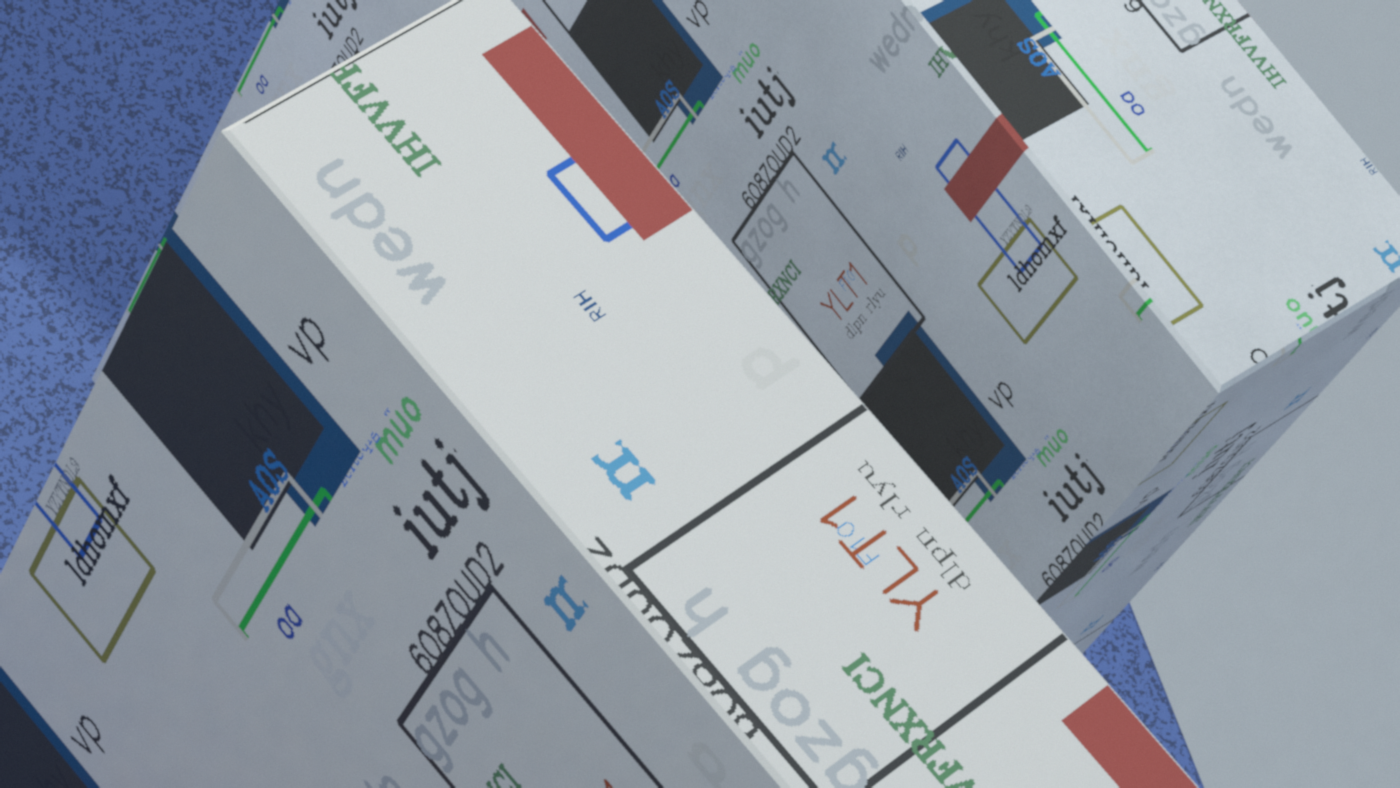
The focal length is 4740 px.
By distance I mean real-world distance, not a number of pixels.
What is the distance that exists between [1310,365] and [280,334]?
186 millimetres

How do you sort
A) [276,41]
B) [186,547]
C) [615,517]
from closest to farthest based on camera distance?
[615,517] < [186,547] < [276,41]

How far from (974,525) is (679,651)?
0.150 m

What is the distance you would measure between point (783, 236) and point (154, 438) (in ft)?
0.427

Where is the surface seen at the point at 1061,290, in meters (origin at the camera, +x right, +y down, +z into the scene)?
(0.060, -0.017, 0.782)

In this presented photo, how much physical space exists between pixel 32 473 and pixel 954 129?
30.6 cm

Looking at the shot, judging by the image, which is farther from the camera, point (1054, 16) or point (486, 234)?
point (1054, 16)

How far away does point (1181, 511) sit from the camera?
2.771ft

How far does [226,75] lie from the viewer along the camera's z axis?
3.585 feet

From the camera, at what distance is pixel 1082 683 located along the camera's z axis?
0.708 meters

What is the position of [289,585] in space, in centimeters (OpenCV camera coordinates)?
(-6.5, 3.0, 75.1)

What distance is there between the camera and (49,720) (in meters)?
0.829

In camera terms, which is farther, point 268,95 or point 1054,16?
point 268,95

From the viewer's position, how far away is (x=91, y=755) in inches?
32.45

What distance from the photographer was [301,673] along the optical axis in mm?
761

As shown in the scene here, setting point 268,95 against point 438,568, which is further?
point 268,95

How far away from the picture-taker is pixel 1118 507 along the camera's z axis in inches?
31.29

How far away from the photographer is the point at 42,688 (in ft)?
2.708

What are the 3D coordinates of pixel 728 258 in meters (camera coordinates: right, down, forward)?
(0.004, -0.021, 0.725)

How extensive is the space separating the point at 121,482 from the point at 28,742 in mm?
84

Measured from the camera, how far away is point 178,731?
0.798 meters

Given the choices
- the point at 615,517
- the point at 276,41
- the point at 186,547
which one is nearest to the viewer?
the point at 615,517

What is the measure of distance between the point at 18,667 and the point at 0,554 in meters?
0.183
